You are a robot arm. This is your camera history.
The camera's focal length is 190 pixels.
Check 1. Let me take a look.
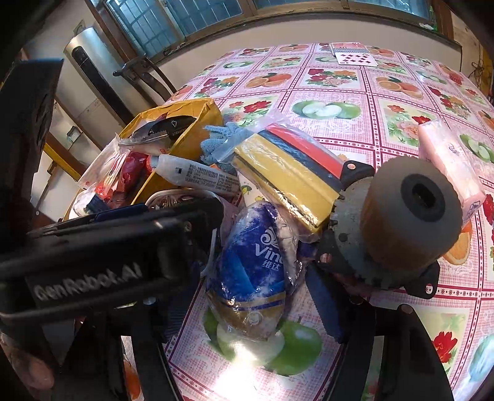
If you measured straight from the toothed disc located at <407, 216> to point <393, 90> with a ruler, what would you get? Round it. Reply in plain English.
Straight-line distance, the toothed disc located at <407, 216> to point <393, 90>: 30 cm.

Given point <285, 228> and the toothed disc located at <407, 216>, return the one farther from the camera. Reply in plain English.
Between point <285, 228> and the toothed disc located at <407, 216>, the greater distance from the camera belongs to point <285, 228>.

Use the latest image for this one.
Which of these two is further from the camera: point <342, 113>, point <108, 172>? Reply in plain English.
As for point <342, 113> and point <108, 172>, the farther away is point <108, 172>.

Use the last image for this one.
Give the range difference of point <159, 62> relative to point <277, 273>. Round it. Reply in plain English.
Relative to point <277, 273>, point <159, 62> is further back by 106 cm.

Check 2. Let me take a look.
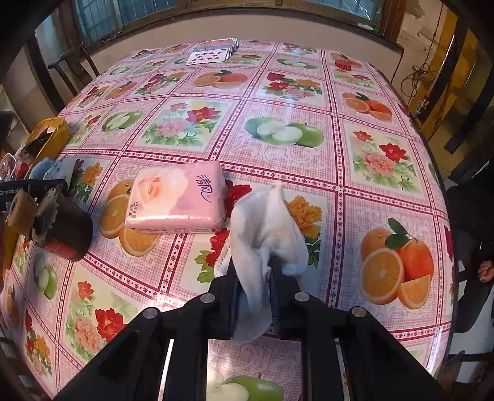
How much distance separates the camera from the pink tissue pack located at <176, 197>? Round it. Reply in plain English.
Seen from the camera, the pink tissue pack located at <176, 197> lies at a depth of 13 cm.

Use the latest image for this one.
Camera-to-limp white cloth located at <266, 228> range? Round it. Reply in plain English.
From where the picture was taken, the limp white cloth located at <266, 228> is about 11 cm away.

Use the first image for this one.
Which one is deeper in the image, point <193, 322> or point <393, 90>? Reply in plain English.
Between point <193, 322> and point <393, 90>, the one that lies farther from the camera is point <393, 90>.

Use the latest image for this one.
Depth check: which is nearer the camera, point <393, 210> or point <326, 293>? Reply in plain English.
Weighing point <393, 210> against point <326, 293> for camera distance, the nearer is point <326, 293>.

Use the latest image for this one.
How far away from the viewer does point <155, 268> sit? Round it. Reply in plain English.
Point <155, 268> sits 13 cm from the camera.

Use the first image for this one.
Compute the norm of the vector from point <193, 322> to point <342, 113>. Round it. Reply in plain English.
From point <193, 322> to point <342, 113> it is 26 cm.

